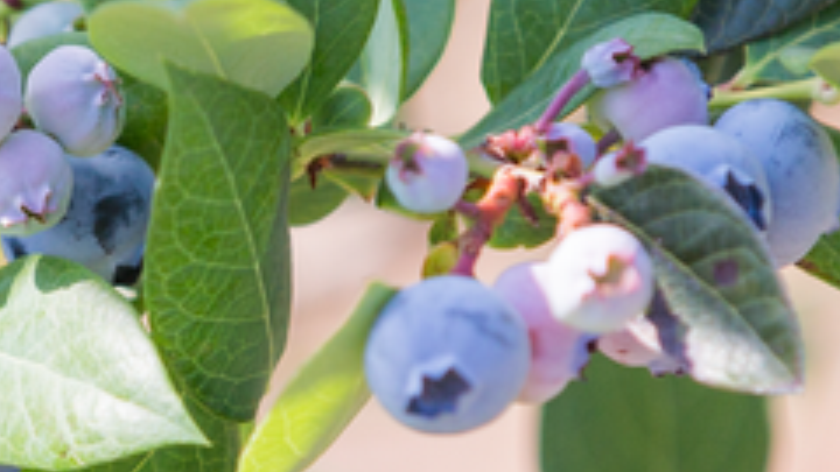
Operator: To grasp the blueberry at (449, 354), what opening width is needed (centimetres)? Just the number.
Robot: 1.4
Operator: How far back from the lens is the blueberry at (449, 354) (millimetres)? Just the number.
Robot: 213
